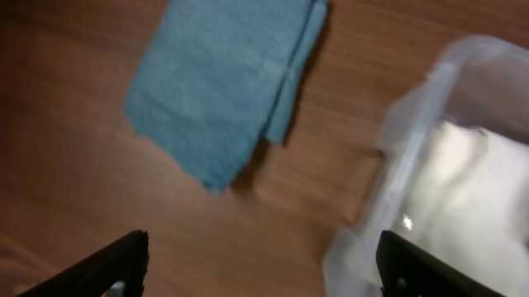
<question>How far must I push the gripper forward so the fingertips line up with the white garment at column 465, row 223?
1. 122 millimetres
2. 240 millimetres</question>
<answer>1. 122 millimetres</answer>
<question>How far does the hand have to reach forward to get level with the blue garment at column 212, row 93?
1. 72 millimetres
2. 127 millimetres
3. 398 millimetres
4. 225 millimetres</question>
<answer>4. 225 millimetres</answer>
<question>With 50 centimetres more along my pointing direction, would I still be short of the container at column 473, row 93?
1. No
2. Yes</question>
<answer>1. No</answer>
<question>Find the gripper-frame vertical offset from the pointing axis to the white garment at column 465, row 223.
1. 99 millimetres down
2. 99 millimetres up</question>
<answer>1. 99 millimetres down</answer>
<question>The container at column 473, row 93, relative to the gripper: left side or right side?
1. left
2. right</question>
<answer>2. right</answer>
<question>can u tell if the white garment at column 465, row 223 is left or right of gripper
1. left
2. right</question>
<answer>2. right</answer>
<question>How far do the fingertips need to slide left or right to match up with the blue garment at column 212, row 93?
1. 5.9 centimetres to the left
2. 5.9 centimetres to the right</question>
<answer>1. 5.9 centimetres to the left</answer>
